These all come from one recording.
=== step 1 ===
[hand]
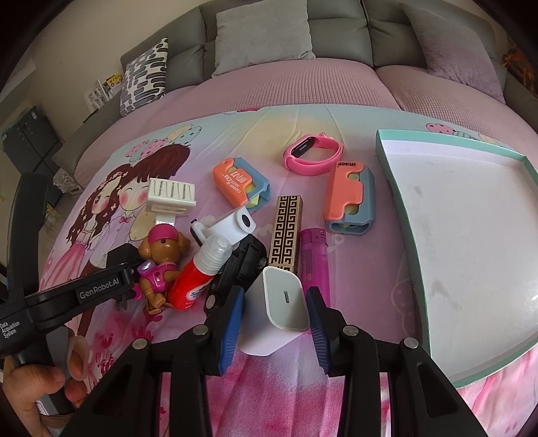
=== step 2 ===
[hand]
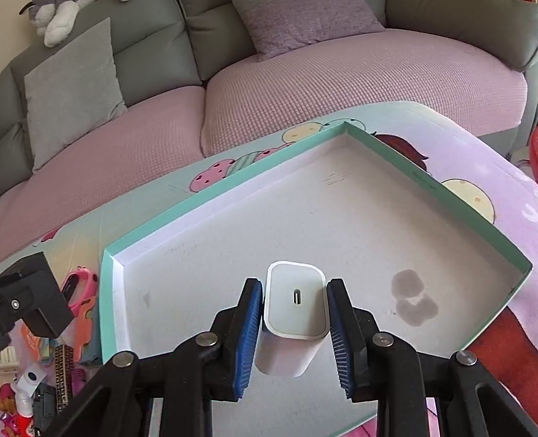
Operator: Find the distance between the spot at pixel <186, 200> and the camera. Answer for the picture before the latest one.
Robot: Approximately 19.0 centimeters
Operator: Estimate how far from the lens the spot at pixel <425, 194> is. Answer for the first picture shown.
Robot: Approximately 15.4 centimeters
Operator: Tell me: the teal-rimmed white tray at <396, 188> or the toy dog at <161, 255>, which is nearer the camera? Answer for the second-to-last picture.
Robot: The teal-rimmed white tray
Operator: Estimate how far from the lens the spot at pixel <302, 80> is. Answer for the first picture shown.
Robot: Approximately 37.9 centimeters
